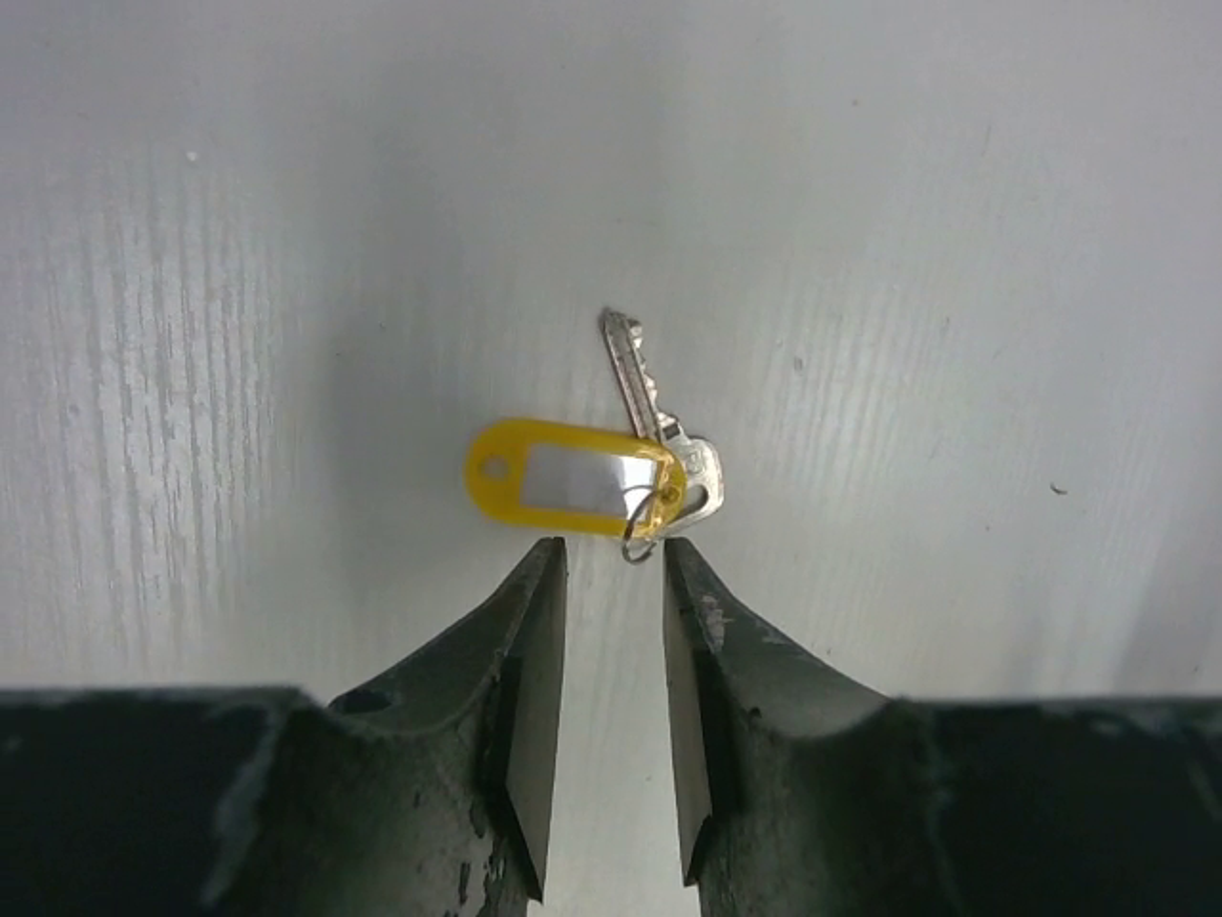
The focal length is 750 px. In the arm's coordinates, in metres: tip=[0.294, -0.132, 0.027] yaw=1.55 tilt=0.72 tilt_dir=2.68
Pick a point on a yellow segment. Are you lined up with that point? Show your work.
Yellow segment: pixel (499, 457)
Where the gripper would land if lowered straight down: (586, 529)
Gap right in the picture ≈ -0.018 m
Gap up in the picture ≈ 0.018 m
Picture right, in the arm's axes = (cos(yaw), sin(yaw)) = (cos(1.55), sin(1.55)) = (0.021, 1.000)
Picture up, in the arm's axes = (-sin(yaw), cos(yaw)) = (-1.000, 0.021)
Move = gap right × picture right + gap up × picture up = -0.018 × (0.021, 1.000) + 0.018 × (-1.000, 0.021) = (-0.018, -0.018) m
New position = tip + move = (0.294, -0.132) + (-0.018, -0.018) = (0.276, -0.150) m
Distance to move = √((-0.018)² + (-0.018)²) = 0.025 m
Lined up (within 0.02 m)? 0.025 ≥ 0.02, so no
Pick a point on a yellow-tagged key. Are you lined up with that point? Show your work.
Yellow-tagged key: pixel (537, 472)
Where the gripper would land if lowered straight down: (586, 529)
Gap right in the picture ≈ -0.010 m
Gap up in the picture ≈ 0.013 m
Picture right, in the arm's axes = (cos(yaw), sin(yaw)) = (cos(1.55), sin(1.55)) = (0.021, 1.000)
Picture up, in the arm's axes = (-sin(yaw), cos(yaw)) = (-1.000, 0.021)
Move = gap right × picture right + gap up × picture up = -0.010 × (0.021, 1.000) + 0.013 × (-1.000, 0.021) = (-0.013, -0.010) m
New position = tip + move = (0.294, -0.132) + (-0.013, -0.010) = (0.281, -0.142) m
Distance to move = √((-0.013)² + (-0.010)²) = 0.016 m
Lined up (within 0.02 m)? 0.016 < 0.02, so yes
